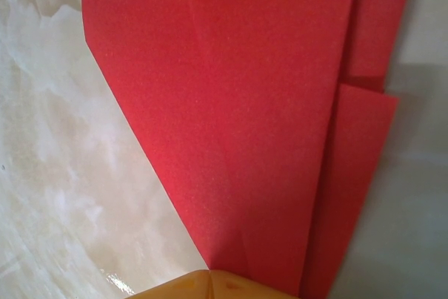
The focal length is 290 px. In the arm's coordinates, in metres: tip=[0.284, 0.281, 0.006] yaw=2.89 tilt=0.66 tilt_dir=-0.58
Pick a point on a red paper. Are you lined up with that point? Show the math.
Red paper: at (360, 127)
Spot straight below the gripper: (213, 284)
Gap right in the picture ≈ 0.038 m
Gap up in the picture ≈ 0.052 m
Picture right, in the arm's axes = (cos(yaw), sin(yaw)) = (cos(2.89), sin(2.89)) = (-0.969, 0.249)
Picture up, in the arm's axes = (-sin(yaw), cos(yaw)) = (-0.249, -0.969)
Move = gap right · picture right + gap up · picture up = 0.038 · (-0.969, 0.249) + 0.052 · (-0.249, -0.969) = (-0.050, -0.041) m
Goal = tip + move = (0.284, 0.281) + (-0.050, -0.041) = (0.234, 0.240) m
Distance to move = √((-0.050)² + (-0.041)²) = 0.065 m
Lined up (within 0.02 m)? 0.065 ≥ 0.02, so no
